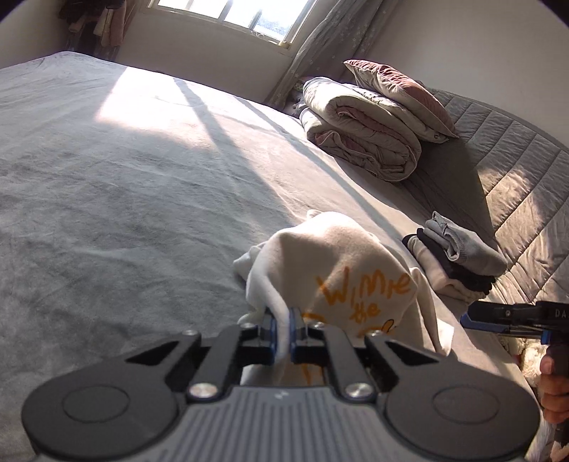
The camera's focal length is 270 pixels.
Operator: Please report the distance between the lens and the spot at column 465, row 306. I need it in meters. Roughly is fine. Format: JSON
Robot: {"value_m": 0.48}
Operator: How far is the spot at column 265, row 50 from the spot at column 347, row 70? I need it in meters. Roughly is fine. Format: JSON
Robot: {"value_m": 0.78}
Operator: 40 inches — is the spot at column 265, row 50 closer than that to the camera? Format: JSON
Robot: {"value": false}
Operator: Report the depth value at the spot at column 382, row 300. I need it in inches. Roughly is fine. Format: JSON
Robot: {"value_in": 7}
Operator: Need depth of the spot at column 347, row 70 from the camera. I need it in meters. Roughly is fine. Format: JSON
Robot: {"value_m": 2.04}
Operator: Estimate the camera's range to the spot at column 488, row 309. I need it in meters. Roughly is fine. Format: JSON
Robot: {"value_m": 0.17}
